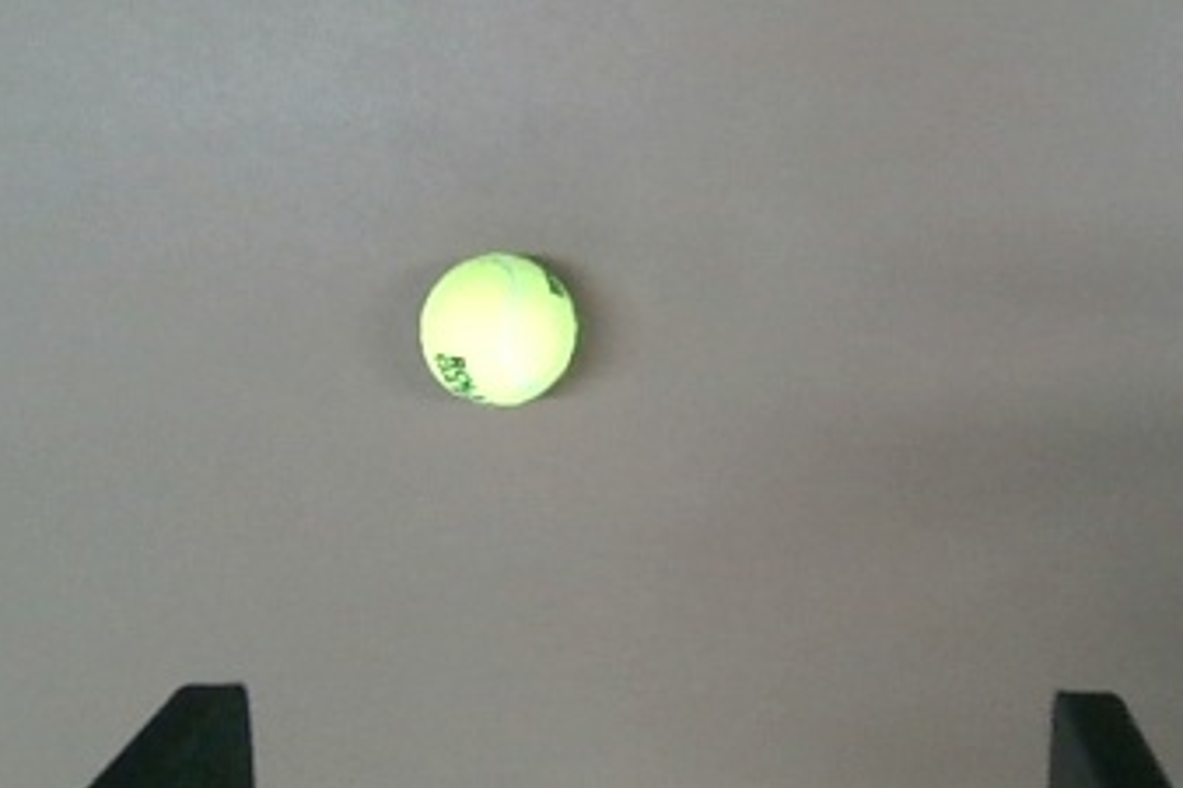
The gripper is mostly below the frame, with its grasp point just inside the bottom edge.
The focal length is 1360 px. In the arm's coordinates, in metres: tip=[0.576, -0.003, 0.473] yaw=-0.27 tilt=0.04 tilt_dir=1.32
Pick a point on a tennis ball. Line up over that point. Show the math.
Tennis ball: pixel (495, 313)
Where the gripper would land: (717, 340)
Gap right in the picture ≈ -0.095 m
Gap up in the picture ≈ 0.019 m
Picture right, in the arm's axes = (cos(yaw), sin(yaw)) = (cos(-0.27), sin(-0.27)) = (0.964, -0.267)
Picture up, in the arm's axes = (-sin(yaw), cos(yaw)) = (0.267, 0.964)
Move = gap right × picture right + gap up × picture up = -0.095 × (0.964, -0.267) + 0.019 × (0.267, 0.964) = (-0.087, 0.044) m
New position = tip + move = (0.576, -0.003) + (-0.087, 0.044) = (0.489, 0.041) m
Distance to move = √((-0.087)² + 0.044²) = 0.097 m
Already lined up (within 0.02 m)? 0.097 ≥ 0.02, so no
